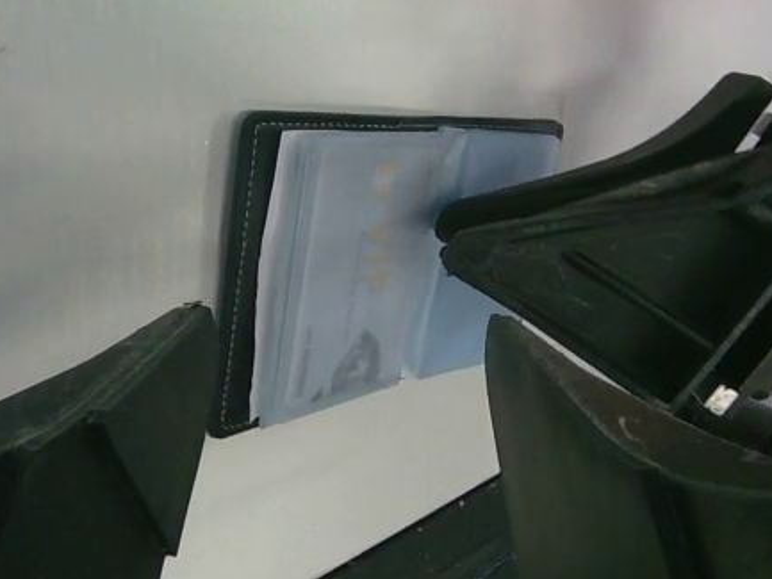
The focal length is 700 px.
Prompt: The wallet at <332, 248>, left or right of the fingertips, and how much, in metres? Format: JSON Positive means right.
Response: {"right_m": -0.005}

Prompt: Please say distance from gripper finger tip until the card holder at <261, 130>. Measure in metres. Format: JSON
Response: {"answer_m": 0.070}

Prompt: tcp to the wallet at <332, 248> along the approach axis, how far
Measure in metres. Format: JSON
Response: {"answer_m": 0.059}

